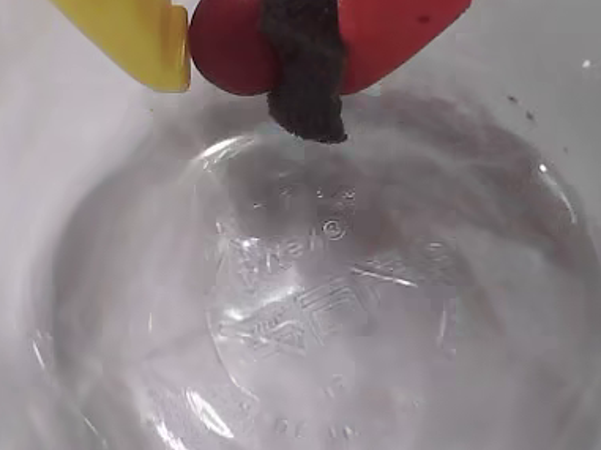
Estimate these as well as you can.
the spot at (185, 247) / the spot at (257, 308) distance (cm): 3.0
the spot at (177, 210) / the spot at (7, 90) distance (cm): 6.2
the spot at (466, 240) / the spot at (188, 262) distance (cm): 8.7
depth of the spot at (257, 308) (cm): 11.7
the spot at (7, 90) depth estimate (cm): 11.0
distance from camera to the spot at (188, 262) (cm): 11.8
